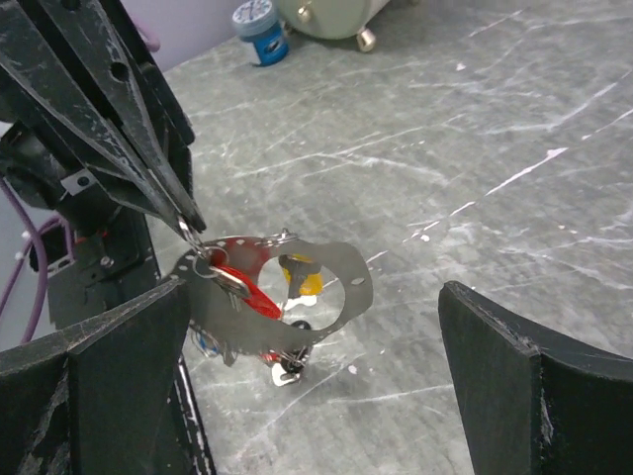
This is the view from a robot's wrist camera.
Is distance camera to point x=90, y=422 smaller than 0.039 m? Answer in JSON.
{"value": false}
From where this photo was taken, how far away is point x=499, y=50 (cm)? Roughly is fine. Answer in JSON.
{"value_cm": 53}
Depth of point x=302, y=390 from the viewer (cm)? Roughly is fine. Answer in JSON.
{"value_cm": 36}
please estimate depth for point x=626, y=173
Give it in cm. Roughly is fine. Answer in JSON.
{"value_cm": 39}
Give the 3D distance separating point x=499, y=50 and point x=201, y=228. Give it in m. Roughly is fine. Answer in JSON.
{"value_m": 0.49}
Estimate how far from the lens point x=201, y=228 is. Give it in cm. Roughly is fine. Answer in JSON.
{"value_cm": 20}
